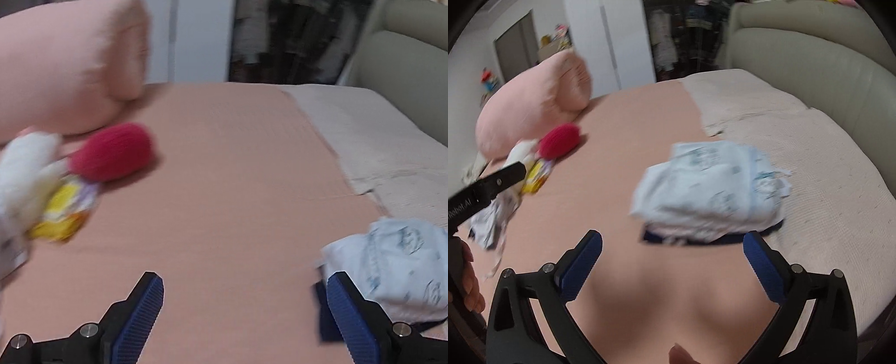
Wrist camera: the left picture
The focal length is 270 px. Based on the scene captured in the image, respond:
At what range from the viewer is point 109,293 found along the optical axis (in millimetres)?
324

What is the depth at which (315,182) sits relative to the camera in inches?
22.23

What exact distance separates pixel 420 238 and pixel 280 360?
24.4 cm

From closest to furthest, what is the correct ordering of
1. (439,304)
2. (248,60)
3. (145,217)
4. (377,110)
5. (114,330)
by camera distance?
(114,330), (439,304), (145,217), (377,110), (248,60)

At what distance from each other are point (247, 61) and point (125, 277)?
69.14 inches

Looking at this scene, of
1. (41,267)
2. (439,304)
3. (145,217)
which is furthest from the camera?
(145,217)

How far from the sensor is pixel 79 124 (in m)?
0.617

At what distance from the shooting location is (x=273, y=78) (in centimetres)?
186.1

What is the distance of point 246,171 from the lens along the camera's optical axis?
0.573 m

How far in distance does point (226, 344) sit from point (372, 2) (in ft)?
7.581

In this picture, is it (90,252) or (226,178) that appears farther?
(226,178)

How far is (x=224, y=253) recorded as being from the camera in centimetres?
39.7

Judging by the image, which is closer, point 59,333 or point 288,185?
point 59,333

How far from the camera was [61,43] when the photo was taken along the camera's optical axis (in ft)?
1.697

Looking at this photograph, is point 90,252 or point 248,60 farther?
point 248,60

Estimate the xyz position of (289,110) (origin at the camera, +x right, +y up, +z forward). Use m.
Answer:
(0.228, 0.257, 0.904)

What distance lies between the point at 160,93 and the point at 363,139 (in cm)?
71.3

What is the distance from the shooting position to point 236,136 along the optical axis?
70.1cm

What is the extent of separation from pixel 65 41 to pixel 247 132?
55.3 centimetres

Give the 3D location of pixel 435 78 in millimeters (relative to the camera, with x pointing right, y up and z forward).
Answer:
(717, 383, 661)

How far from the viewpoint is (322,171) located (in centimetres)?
60.2

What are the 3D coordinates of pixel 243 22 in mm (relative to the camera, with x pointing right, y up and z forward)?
(111, 1088, 1585)

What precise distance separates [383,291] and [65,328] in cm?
40.2
